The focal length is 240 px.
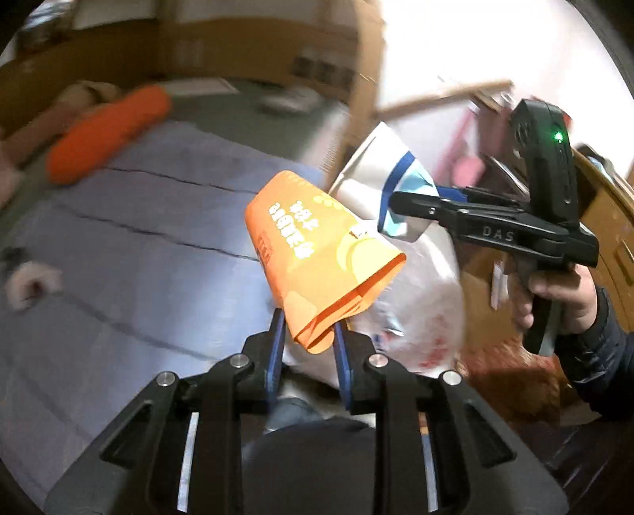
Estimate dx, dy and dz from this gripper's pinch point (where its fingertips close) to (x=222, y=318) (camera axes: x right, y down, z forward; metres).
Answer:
(-0.104, 0.045, 0.154)

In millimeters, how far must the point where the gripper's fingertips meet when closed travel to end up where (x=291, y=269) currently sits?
28

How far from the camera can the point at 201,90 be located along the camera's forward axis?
0.902 metres

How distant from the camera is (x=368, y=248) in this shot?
0.119 metres

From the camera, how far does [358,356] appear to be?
0.277 feet

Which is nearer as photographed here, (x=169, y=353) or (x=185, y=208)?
(x=169, y=353)

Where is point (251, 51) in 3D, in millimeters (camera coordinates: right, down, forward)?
(-314, -1153, 998)

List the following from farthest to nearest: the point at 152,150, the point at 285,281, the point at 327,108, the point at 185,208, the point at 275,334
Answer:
the point at 327,108
the point at 152,150
the point at 185,208
the point at 285,281
the point at 275,334

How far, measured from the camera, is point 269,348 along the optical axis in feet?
0.291

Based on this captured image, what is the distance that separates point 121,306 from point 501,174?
1.615 metres

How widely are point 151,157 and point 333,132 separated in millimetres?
604

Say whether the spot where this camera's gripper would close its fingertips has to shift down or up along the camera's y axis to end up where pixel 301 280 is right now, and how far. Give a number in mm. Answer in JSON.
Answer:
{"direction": "up", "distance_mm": 21}

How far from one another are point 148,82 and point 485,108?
7.167 ft

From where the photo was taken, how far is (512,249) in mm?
92

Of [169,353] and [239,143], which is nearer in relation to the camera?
[169,353]

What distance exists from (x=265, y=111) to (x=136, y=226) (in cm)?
69.1

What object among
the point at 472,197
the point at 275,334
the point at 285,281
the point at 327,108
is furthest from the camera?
the point at 327,108

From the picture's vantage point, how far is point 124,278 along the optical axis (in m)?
0.277

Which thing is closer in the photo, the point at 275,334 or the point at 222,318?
the point at 275,334

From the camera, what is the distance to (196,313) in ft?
0.914

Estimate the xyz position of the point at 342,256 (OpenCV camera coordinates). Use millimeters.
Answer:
(18, 1, 121)

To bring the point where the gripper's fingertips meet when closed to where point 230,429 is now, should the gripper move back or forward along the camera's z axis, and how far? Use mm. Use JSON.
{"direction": "back", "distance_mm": 82}

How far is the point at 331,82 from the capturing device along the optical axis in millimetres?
1089

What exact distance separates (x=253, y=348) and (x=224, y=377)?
2.2cm

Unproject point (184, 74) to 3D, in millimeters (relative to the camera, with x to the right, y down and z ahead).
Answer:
(-808, -1190, 1126)

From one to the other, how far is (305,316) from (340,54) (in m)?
1.389

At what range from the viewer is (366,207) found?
193 mm
